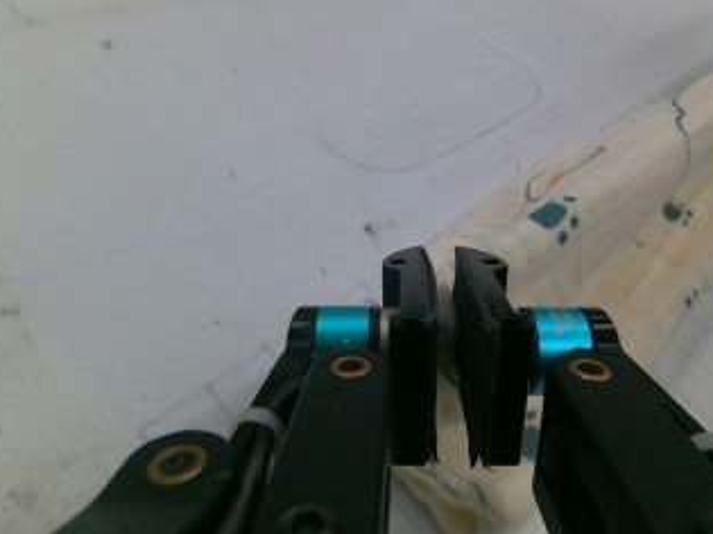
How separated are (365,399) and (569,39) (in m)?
0.352

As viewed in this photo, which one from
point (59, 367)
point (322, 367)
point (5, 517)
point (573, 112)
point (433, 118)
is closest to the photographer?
point (322, 367)

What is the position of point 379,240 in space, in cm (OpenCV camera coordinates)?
(0.9, -1.0, 18.5)

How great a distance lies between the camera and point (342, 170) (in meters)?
0.206

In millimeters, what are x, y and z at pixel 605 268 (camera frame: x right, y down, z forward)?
(94, 0, 179)

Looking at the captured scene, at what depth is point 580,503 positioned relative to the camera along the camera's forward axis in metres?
0.063

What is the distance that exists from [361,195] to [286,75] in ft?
0.284

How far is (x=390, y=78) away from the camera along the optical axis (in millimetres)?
257

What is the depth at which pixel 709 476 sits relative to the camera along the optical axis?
4.9 centimetres

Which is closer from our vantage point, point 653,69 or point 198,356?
point 198,356

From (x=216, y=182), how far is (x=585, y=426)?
0.537 ft

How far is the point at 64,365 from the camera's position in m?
0.138

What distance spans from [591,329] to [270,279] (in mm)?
111

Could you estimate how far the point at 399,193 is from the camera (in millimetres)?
203

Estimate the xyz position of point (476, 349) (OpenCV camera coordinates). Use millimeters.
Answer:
(21, 14, 83)

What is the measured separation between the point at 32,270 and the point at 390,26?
0.770 ft

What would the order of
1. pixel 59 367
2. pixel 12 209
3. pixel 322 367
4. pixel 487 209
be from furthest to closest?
pixel 487 209, pixel 12 209, pixel 59 367, pixel 322 367

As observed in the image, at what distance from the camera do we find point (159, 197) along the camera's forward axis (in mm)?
182

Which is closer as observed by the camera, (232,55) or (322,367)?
(322,367)

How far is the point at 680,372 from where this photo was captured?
0.554 ft

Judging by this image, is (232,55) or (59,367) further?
(232,55)

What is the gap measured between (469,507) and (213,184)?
0.471ft

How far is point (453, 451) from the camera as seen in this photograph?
10.0 centimetres
